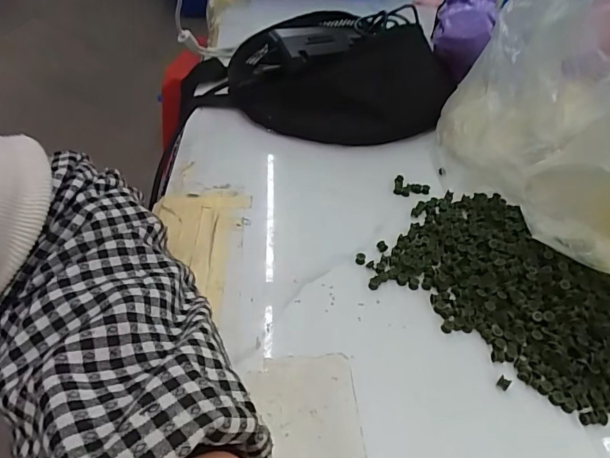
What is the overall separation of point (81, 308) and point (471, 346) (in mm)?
238

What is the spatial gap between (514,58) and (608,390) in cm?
24.3

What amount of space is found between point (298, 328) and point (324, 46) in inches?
11.37

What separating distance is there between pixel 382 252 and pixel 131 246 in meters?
0.191

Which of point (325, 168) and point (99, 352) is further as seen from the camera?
point (325, 168)

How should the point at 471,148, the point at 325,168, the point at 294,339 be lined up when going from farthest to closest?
the point at 325,168 → the point at 471,148 → the point at 294,339

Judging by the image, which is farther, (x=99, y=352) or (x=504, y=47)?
(x=504, y=47)

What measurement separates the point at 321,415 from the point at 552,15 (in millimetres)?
338

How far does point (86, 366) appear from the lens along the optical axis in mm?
178

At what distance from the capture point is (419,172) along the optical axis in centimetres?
41.9

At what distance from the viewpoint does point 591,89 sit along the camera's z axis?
39.1 cm

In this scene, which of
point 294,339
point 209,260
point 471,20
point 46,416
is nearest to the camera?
point 46,416

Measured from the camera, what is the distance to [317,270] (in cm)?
33.5

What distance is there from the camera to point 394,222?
373 mm

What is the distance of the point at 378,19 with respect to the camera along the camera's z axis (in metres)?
0.486

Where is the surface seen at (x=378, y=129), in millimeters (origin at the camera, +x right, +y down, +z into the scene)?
(76, -103, 458)

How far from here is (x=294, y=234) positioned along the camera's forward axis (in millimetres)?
365

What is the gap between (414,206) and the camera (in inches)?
15.45

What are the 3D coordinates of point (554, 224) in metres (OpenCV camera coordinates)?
(0.204, -0.004, 0.357)

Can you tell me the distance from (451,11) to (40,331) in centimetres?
55.2

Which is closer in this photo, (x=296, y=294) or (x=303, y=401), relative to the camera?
(x=303, y=401)

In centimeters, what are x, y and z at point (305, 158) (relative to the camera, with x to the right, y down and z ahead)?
(0.1, -6.9, 43.8)

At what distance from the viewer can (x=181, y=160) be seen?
41.4cm
